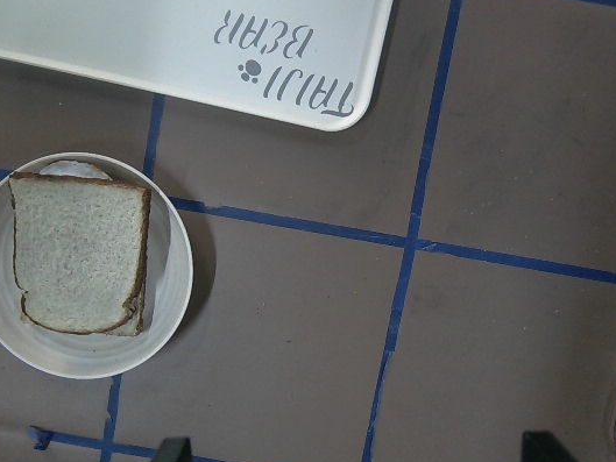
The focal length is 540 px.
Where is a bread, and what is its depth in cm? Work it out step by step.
Location: (79, 227)
Opposite edges: (71, 332), (80, 177)
Size in pixels = sqrt((80 - 71)^2 + (332 - 177)^2) = 155 px
Actual size: about 13.8 cm
Depth = focal length * actual size / size in pixels = 540 * 13.8 / 155 = 48.1 cm
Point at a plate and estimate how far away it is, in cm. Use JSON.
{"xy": [82, 356], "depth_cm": 50.0}
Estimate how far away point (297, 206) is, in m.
0.49
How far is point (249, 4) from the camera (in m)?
0.47
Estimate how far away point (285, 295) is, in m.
0.50
